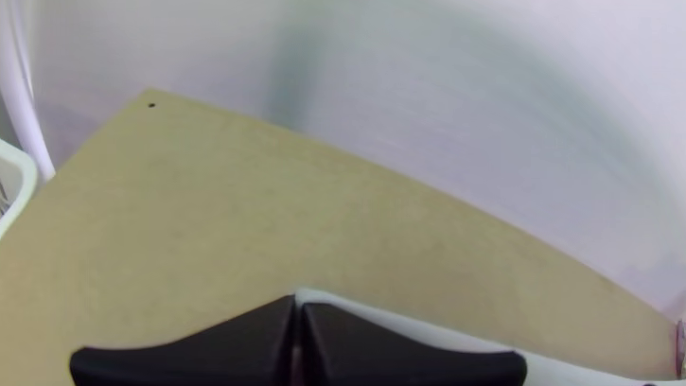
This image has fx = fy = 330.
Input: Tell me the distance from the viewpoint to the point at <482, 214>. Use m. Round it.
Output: 0.31m
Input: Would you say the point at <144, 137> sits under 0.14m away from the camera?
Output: nope
